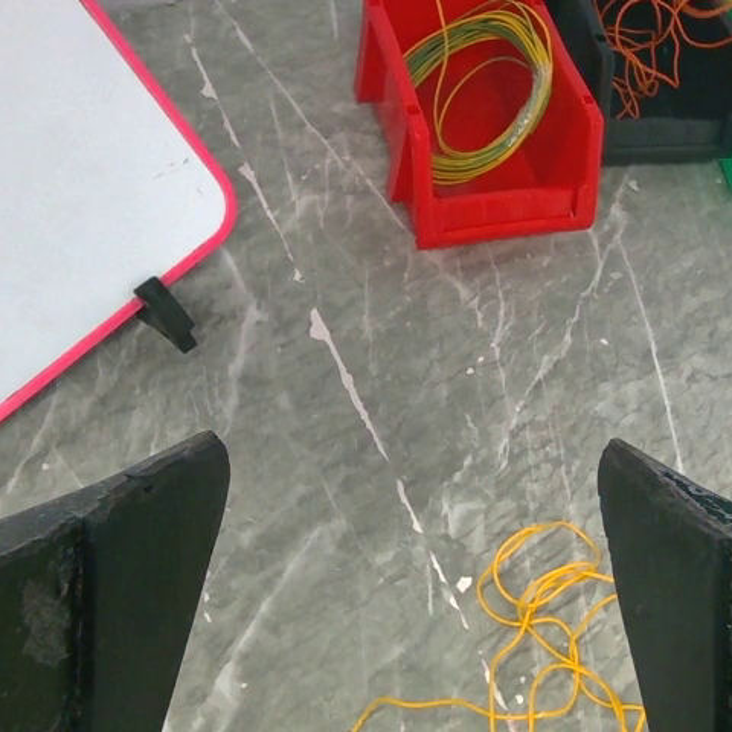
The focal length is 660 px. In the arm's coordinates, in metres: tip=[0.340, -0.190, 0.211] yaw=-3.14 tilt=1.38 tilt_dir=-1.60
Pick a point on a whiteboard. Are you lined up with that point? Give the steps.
Whiteboard: at (9, 186)
Going straight down, the gripper lands at: (343, 593)
Offset right in the picture ~ -0.166 m
Offset up in the picture ~ 0.149 m
Picture right, in the arm's axes = (cos(yaw), sin(yaw)) = (cos(-3.14), sin(-3.14)) = (-1.000, -0.002)
Picture up, in the arm's axes = (-sin(yaw), cos(yaw)) = (0.002, -1.000)
Move = offset right * picture right + offset up * picture up = -0.166 * (-1.000, -0.002) + 0.149 * (0.002, -1.000) = (0.166, -0.149) m
New position = tip + move = (0.340, -0.190) + (0.166, -0.149) = (0.506, -0.339) m
Distance to move = sqrt(0.166**2 + (-0.149)**2) = 0.223 m
Lined up (within 0.02 m)? 0.223 >= 0.02, so no
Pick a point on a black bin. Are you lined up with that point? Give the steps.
Black bin: at (683, 130)
Going straight down, the gripper lands at: (343, 593)
Offset right in the picture ~ 0.212 m
Offset up in the picture ~ 0.318 m
Picture right, in the arm's axes = (cos(yaw), sin(yaw)) = (cos(-3.14), sin(-3.14)) = (-1.000, -0.002)
Picture up, in the arm's axes = (-sin(yaw), cos(yaw)) = (0.002, -1.000)
Move = offset right * picture right + offset up * picture up = 0.212 * (-1.000, -0.002) + 0.318 * (0.002, -1.000) = (-0.211, -0.318) m
New position = tip + move = (0.340, -0.190) + (-0.211, -0.318) = (0.129, -0.508) m
Distance to move = sqrt((-0.211)**2 + (-0.318)**2) = 0.382 m
Lined up (within 0.02 m)? 0.382 >= 0.02, so no
